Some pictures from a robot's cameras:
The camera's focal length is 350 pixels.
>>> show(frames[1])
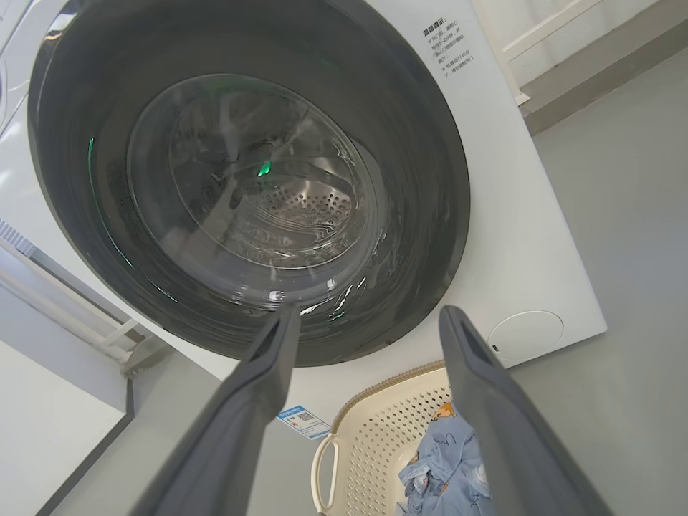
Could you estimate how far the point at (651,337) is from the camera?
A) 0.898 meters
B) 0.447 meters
B)
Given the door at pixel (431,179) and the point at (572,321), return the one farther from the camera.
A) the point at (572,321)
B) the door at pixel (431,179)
A)
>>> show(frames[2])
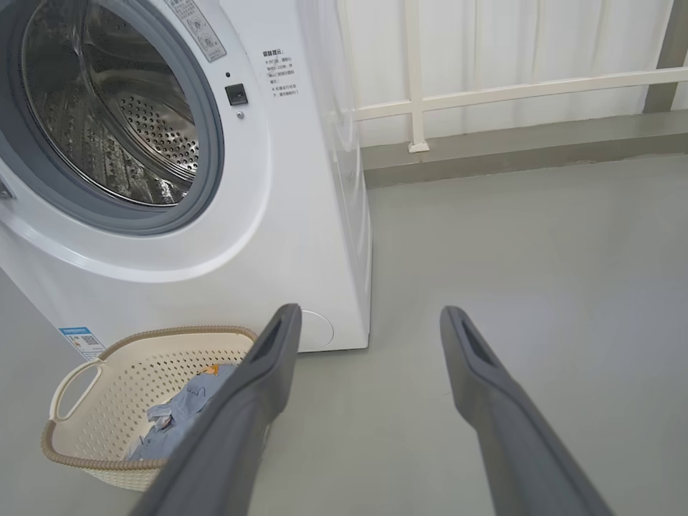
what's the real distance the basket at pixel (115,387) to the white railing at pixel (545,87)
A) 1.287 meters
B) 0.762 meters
A)
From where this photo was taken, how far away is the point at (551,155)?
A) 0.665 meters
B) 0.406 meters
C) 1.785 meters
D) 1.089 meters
D)
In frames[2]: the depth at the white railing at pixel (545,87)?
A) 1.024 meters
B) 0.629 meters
A)
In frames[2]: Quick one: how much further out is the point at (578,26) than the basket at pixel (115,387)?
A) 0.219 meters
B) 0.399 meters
B)
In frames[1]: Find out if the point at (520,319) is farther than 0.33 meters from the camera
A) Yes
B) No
A)
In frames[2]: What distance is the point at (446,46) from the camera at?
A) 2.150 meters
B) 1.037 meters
B)
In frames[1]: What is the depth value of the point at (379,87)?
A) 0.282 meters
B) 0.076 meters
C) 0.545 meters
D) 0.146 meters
A)
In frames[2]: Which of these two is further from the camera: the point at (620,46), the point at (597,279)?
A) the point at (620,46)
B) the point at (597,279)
A)
